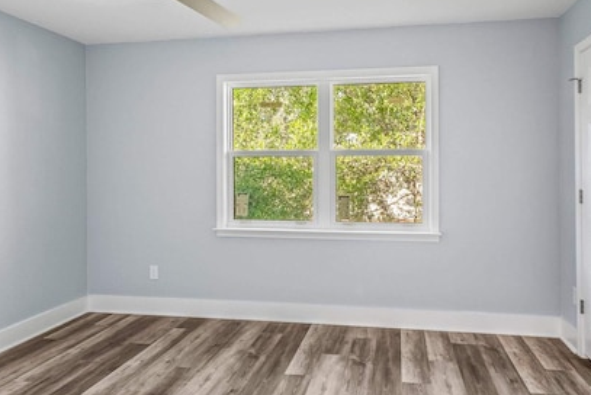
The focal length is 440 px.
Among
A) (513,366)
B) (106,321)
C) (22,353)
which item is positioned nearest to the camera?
(513,366)

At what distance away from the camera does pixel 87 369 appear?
3.05 meters

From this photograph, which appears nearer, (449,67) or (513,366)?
(513,366)

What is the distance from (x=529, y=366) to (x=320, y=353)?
1410 millimetres

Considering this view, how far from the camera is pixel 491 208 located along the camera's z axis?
3396 millimetres

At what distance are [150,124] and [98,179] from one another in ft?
2.36

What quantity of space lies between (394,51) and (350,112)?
618mm

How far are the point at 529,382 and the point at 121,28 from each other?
13.0ft

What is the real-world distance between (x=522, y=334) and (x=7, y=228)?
4018 millimetres

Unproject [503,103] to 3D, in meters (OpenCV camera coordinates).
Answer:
(1.66, -0.75, 3.32)

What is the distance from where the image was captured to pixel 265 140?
3936 mm

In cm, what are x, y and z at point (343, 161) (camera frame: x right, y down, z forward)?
(42, -31, 375)

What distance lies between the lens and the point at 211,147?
3.96m

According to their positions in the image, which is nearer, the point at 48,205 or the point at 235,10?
the point at 235,10

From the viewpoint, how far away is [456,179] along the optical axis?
3.46 m

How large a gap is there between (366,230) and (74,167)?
105 inches

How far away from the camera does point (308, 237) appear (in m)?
3.77

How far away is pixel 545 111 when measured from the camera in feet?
10.7

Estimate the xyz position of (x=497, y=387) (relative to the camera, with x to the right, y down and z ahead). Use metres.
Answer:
(1.22, 1.14, 2.59)

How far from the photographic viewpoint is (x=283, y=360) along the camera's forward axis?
3.07 m

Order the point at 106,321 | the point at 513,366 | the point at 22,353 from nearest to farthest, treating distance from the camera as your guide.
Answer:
the point at 513,366
the point at 22,353
the point at 106,321

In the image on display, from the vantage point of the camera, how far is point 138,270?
13.6ft
